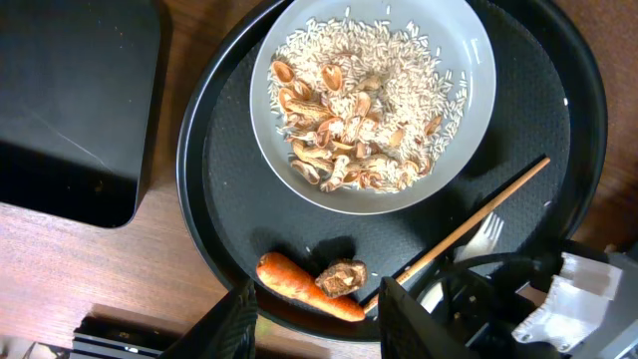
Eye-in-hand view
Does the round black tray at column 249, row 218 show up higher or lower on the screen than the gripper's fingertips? Higher.
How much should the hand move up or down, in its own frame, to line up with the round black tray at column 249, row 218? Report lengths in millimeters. 95 mm down.
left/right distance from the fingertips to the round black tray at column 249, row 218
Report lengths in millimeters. 66 mm to the left.
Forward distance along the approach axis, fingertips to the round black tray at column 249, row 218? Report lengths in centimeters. Approx. 18.7 cm.
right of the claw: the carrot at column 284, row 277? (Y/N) N.
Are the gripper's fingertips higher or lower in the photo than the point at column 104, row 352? Higher.
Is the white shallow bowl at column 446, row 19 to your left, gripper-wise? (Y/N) N.
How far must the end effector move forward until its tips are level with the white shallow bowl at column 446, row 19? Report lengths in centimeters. Approx. 18.7 cm.
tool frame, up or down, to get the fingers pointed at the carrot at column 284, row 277 Down.
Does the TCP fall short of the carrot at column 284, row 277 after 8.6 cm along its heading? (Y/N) Y.
